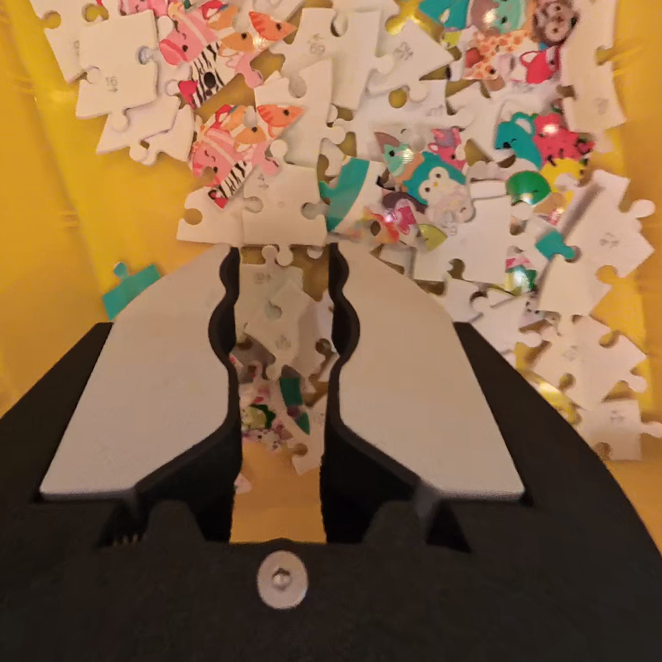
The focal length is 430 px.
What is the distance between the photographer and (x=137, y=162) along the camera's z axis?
13.7 centimetres

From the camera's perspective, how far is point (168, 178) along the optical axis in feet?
0.455

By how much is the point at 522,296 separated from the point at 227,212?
10.1 cm

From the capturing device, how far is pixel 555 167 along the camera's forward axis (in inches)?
5.19

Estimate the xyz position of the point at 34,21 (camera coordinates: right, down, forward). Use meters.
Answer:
(-0.099, -0.103, 0.123)

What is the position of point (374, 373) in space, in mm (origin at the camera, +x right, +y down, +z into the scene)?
(8, 7, 84)

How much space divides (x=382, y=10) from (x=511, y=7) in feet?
0.117

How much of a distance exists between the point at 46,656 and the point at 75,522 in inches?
0.65

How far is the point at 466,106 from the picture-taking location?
130 millimetres

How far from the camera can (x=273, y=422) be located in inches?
6.41

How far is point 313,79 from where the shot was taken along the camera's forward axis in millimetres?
124

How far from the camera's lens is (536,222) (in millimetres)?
140

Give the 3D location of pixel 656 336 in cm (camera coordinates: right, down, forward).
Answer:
(10.4, 0.0, 15.3)

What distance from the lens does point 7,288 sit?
0.372 ft

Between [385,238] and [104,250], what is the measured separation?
10.0cm

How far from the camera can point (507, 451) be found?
0.073 meters
